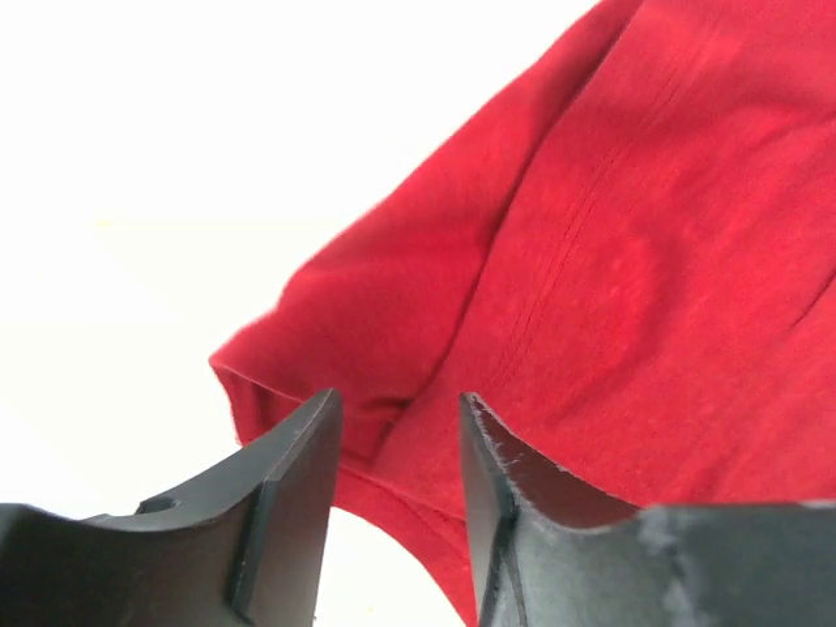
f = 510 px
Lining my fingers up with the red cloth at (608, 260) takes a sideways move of 73 millimeters to the right.
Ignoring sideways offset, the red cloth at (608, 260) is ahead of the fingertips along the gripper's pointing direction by 54 millimeters.
